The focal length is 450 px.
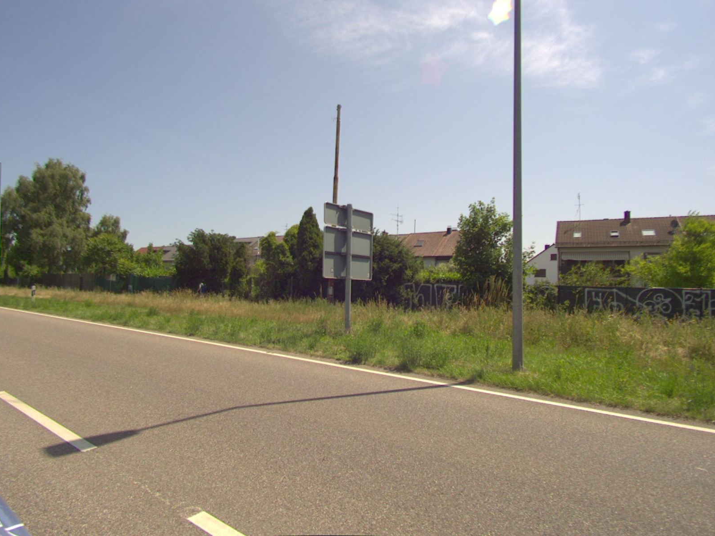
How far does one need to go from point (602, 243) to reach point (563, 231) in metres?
5.11

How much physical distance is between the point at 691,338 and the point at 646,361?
7.21ft

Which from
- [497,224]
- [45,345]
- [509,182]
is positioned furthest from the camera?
[497,224]

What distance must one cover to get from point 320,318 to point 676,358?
8143 millimetres

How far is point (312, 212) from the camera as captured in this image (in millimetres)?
24394

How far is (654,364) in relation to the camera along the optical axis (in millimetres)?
7745

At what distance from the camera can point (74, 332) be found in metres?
11.9

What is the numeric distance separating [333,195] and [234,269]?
8961 millimetres

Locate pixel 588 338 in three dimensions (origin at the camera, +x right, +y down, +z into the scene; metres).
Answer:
(4.69, 1.39, 9.39)

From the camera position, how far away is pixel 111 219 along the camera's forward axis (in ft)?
169

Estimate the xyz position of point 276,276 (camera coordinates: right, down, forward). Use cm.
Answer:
(-461, 46, 2519)

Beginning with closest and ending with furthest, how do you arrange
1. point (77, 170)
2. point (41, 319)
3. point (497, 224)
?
point (41, 319)
point (497, 224)
point (77, 170)

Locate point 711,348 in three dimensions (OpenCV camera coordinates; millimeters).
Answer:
(6173, 1373, 8183)

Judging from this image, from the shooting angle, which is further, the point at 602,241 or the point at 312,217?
the point at 602,241

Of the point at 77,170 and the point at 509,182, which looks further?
the point at 77,170

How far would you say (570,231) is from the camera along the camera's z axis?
54.7 metres

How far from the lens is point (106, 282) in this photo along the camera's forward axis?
131 ft

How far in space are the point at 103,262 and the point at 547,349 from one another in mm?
47002

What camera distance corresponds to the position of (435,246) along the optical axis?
61.4 meters

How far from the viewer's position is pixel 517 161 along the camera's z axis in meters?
6.90

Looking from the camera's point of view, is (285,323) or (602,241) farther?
(602,241)

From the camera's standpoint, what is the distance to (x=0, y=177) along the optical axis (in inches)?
1013

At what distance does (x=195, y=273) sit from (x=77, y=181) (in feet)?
95.3
